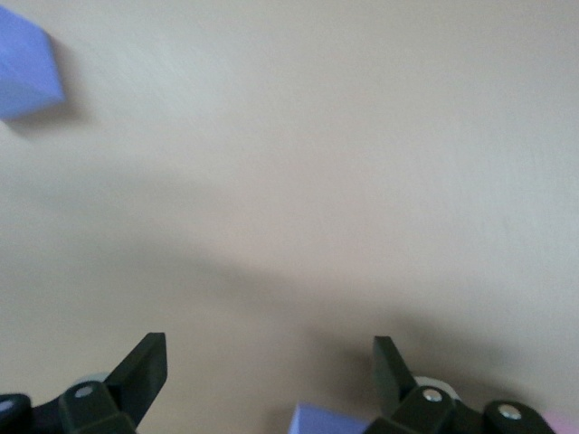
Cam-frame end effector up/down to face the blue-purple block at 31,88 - up
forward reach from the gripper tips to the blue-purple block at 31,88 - 4.1in
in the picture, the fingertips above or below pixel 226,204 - below
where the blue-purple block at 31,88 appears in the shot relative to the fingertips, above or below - above
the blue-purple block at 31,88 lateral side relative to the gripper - left
